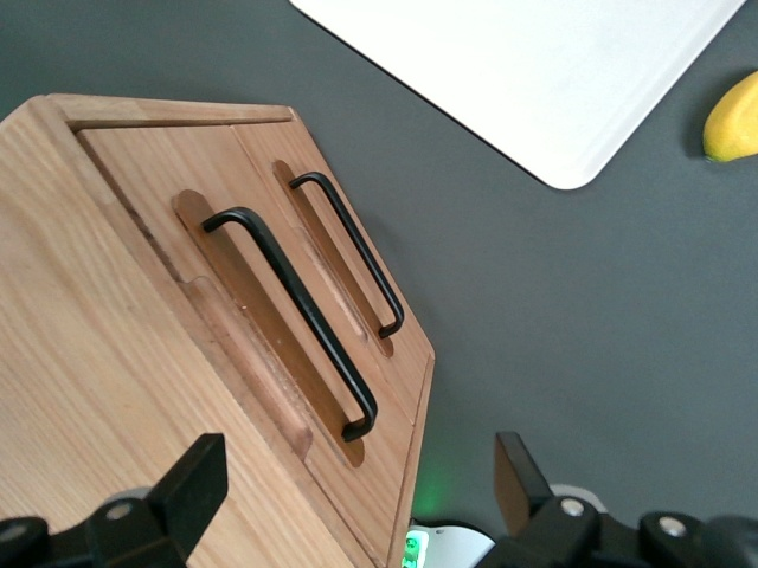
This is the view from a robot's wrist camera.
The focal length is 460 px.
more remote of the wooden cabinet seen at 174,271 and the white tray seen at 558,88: the white tray
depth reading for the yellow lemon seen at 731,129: 15.8 inches
